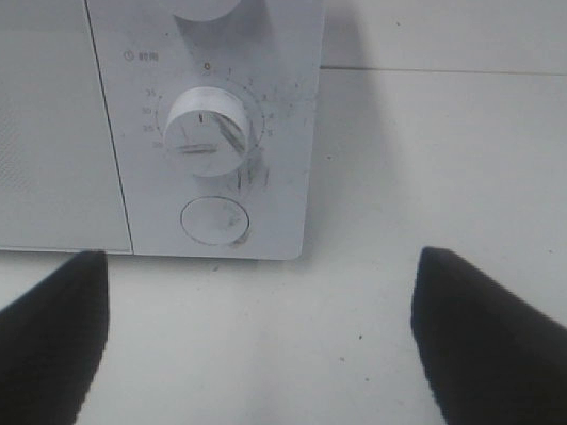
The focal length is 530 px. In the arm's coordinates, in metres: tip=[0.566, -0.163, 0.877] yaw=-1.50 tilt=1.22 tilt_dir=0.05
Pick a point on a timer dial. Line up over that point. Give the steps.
Timer dial: at (207, 130)
Spot straight below the gripper: below the image
Offset right in the image ≈ -0.018 m
Offset up in the image ≈ 0.104 m
Image right, in the arm's axes = (cos(yaw), sin(yaw)) = (cos(-1.50), sin(-1.50)) = (0.071, -0.997)
Image up, in the arm's axes = (-sin(yaw), cos(yaw)) = (0.997, 0.071)
Move = offset right × image right + offset up × image up = -0.018 × (0.071, -0.997) + 0.104 × (0.997, 0.071) = (0.102, 0.025) m
Target = tip + move = (0.566, -0.163) + (0.102, 0.025) = (0.668, -0.138) m
Distance to move = √(0.102² + 0.025²) = 0.105 m
Already lined up (within 0.02 m)? 0.105 ≥ 0.02, so no
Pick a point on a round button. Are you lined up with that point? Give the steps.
Round button: at (215, 221)
Spot straight below the gripper: below the image
Offset right in the image ≈ -0.013 m
Offset up in the image ≈ 0.114 m
Image right, in the arm's axes = (cos(yaw), sin(yaw)) = (cos(-1.50), sin(-1.50)) = (0.071, -0.997)
Image up, in the arm's axes = (-sin(yaw), cos(yaw)) = (0.997, 0.071)
Move = offset right × image right + offset up × image up = -0.013 × (0.071, -0.997) + 0.114 × (0.997, 0.071) = (0.113, 0.021) m
Target = tip + move = (0.566, -0.163) + (0.113, 0.021) = (0.679, -0.142) m
Distance to move = √(0.113² + 0.021²) = 0.115 m
Lined up (within 0.02 m)? 0.115 ≥ 0.02, so no
